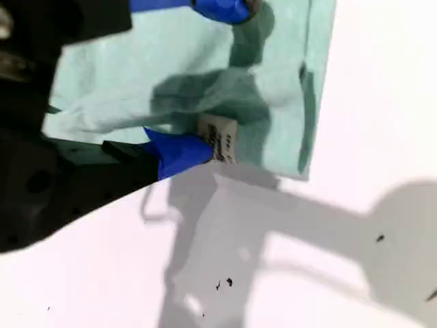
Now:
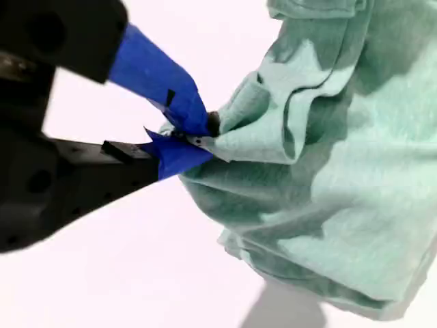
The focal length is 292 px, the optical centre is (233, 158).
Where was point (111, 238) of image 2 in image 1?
out of view
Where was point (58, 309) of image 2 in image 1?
out of view
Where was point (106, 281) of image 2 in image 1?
out of view
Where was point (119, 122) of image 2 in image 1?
out of view
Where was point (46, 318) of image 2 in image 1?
out of view
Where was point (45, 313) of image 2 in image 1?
out of view
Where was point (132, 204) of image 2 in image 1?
out of view
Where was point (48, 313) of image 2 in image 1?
out of view
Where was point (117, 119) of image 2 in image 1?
out of view
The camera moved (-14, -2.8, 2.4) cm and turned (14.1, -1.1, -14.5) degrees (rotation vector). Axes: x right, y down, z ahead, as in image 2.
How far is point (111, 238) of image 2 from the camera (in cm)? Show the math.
Match in image 1: out of view, so can't triangulate
Estimated depth: about 26.8 cm
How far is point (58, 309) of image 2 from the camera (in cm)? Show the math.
Match in image 1: out of view, so can't triangulate
Estimated depth: about 28.8 cm
